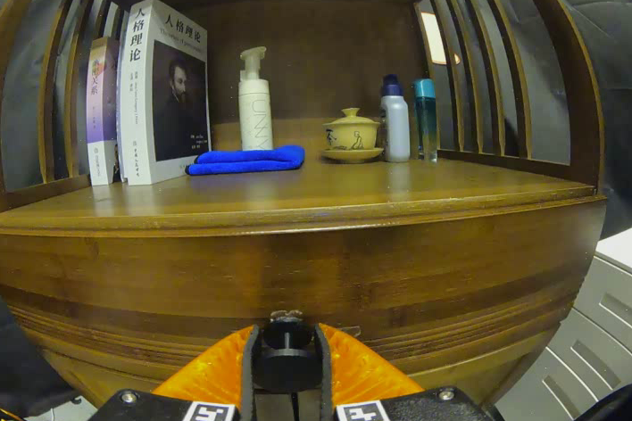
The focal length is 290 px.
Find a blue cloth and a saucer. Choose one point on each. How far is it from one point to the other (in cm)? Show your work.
Blue cloth: at (284, 158), depth ≈ 33.7 cm
Saucer: at (347, 156), depth ≈ 36.5 cm
Gap in the image plane ≈ 8.2 cm
Depth gap = 36.5 − 33.7 = 2.8 cm
Total distance = √(gap in the image plane² + depth gap²) = √(8.2² + 2.8²) = 8.7 cm
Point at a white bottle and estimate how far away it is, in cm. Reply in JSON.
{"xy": [256, 136], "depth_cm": 37.5}
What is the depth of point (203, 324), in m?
0.157
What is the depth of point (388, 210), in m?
0.148
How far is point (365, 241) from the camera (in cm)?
14.7
